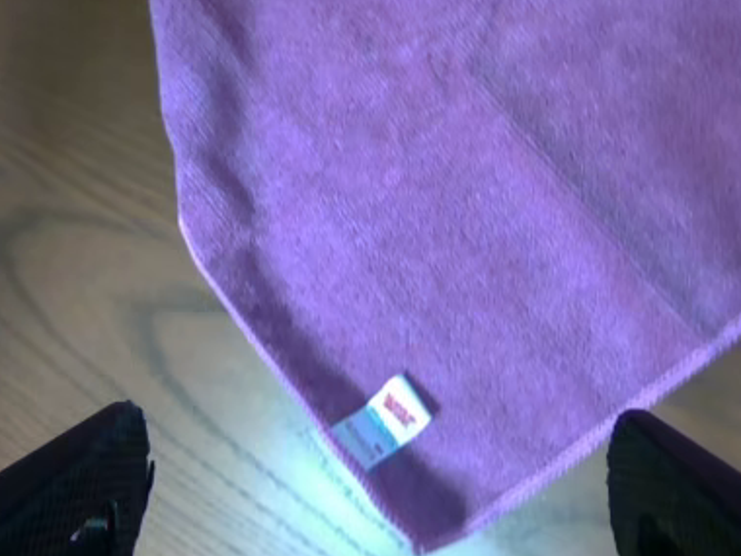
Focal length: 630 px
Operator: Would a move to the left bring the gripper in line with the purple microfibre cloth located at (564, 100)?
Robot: no
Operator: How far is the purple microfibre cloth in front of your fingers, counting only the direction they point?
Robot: That'd be 15.7 cm.
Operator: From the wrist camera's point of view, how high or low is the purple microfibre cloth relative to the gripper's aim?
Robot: Nudge it 1.6 cm up.
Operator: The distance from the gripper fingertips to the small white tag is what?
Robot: About 16.0 cm.
